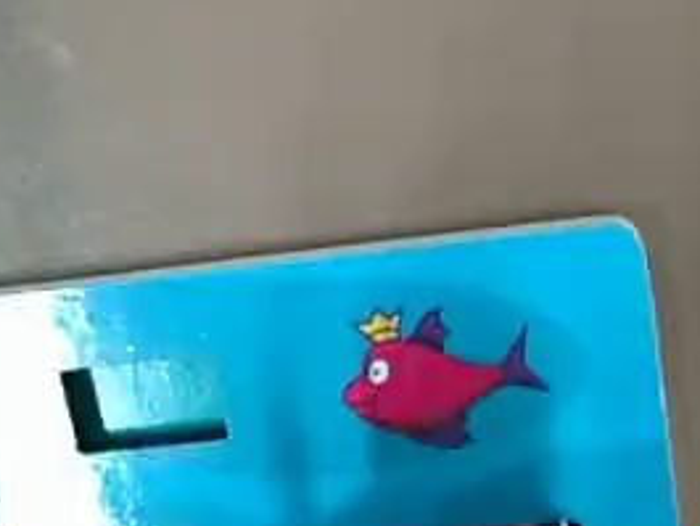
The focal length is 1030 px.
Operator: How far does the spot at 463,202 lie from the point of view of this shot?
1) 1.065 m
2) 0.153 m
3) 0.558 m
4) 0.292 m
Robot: 2
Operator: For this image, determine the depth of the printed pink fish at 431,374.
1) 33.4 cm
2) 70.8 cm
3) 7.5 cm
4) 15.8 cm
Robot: 4
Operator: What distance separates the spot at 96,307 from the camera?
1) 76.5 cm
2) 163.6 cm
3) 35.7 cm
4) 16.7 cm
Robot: 4
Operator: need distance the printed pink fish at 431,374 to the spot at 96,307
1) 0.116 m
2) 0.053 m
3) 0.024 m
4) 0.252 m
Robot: 2
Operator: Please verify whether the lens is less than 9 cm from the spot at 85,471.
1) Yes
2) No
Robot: 2
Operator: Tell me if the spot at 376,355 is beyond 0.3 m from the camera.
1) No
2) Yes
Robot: 1
